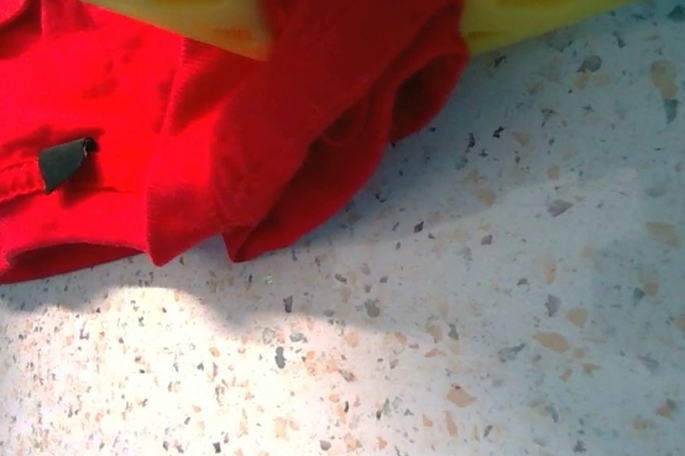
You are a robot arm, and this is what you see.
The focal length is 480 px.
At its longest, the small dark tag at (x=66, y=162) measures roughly 1.7 centimeters.
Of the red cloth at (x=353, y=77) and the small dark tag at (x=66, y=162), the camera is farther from the small dark tag.
